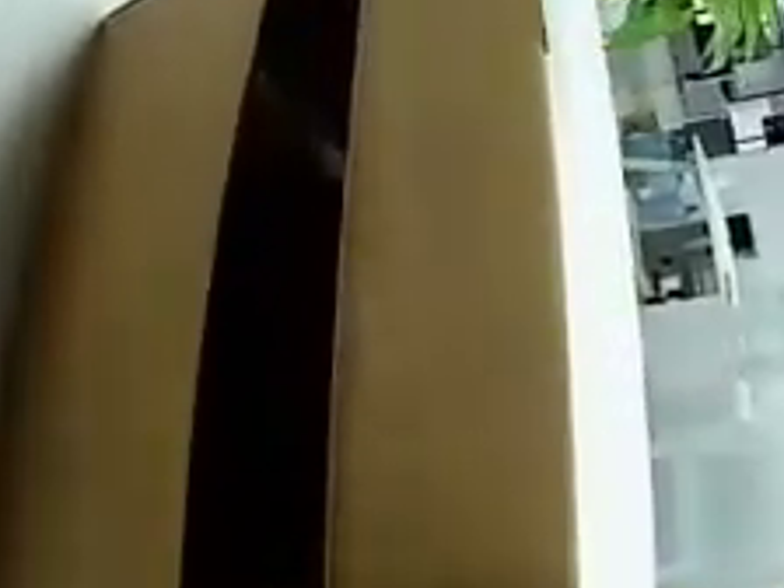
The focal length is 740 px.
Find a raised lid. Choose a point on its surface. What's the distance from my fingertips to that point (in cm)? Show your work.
Where the fingertips would meet: at (487, 581), depth ≈ 12.8 cm
Raised lid: at (453, 442), depth ≈ 12.0 cm
Ahead = object depth - fingertip depth = 12.0 - 12.8 = -0.8 cm
Right of the fingertips ≈ -0.7 cm
Down from the fingertips ≈ -2.9 cm
Total distance = sqrt(ahead^2 + right^2 + down^2) = sqrt((-0.8)^2 + (-0.7)^2 + (-2.9)^2) = 3.1 cm
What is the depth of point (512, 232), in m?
0.137
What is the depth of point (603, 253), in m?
0.877
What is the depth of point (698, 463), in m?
1.010
